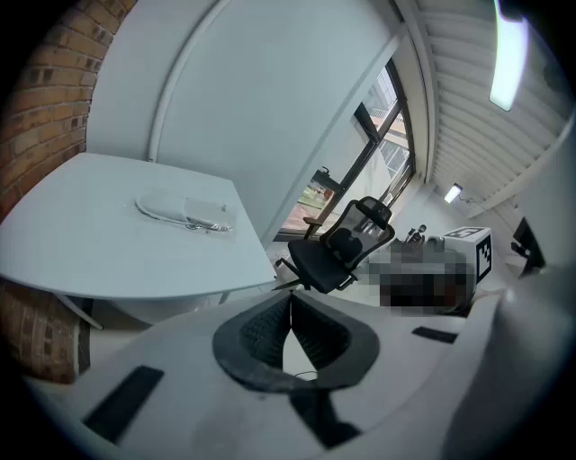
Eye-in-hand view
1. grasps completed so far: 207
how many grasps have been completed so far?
207 grasps
2. In this picture, how far from the camera is point (354,226)? Give it in millimetres. Tell me briefly.
That's 1218 mm.
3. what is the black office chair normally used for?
it's for sitting on, usually while working at a desk.
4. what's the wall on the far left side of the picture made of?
it's a wall made of brown bricks.
5. Point (185,254) is how far from the camera? Give it in millimetres. Tell me briefly.
Its depth is about 258 mm.
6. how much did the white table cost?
can't tell the price from a photo
7. Give me the depth of the point at (184,211). Give it in millimetres. Tell me briefly.
Estimated at 331 mm.
